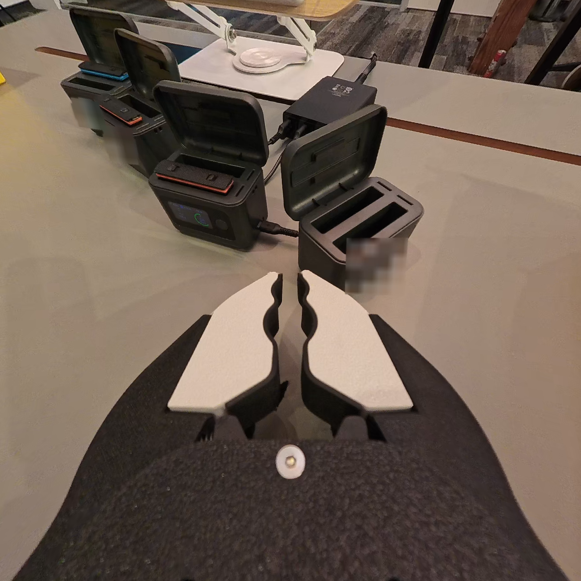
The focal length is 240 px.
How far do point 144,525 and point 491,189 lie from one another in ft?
1.058

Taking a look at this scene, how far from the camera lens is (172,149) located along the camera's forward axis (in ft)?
0.755

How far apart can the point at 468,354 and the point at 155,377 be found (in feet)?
0.592

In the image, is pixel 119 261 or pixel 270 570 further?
pixel 119 261

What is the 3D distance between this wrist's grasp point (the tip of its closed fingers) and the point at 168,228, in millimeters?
139

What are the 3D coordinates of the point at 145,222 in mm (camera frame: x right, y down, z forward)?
(-131, -61, 221)

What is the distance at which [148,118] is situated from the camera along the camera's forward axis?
0.213 meters

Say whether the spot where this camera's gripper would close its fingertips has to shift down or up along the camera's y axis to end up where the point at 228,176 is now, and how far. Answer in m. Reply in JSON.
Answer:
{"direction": "up", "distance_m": 0.068}

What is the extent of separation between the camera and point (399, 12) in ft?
8.412

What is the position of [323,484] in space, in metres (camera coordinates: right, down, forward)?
(0.006, 0.037, 0.046)

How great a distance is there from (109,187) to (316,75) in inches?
12.56

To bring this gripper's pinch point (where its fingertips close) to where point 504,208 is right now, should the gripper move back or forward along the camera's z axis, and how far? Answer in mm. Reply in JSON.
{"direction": "forward", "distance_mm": 79}

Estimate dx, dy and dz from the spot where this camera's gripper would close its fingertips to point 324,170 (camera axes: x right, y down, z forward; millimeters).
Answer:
(21, -68, 10)

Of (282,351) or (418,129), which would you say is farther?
(418,129)

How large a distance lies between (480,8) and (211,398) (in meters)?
4.168

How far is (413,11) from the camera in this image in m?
2.594

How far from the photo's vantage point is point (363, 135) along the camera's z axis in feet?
0.512

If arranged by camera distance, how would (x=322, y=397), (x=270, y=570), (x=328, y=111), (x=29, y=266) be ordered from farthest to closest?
1. (x=328, y=111)
2. (x=29, y=266)
3. (x=322, y=397)
4. (x=270, y=570)

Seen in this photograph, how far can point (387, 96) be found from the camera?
0.326 meters

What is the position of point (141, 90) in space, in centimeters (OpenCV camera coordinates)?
(-14.8, -19.9, 24.3)

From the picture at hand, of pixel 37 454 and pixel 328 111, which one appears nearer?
pixel 37 454

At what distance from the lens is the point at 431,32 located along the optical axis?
1.025 meters

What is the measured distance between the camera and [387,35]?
225.1 centimetres

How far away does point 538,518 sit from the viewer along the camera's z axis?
12.0 cm

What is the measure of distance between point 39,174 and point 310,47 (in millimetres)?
380

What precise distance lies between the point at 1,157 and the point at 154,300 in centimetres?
28.3

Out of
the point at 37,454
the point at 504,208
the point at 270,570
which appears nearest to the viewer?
the point at 270,570
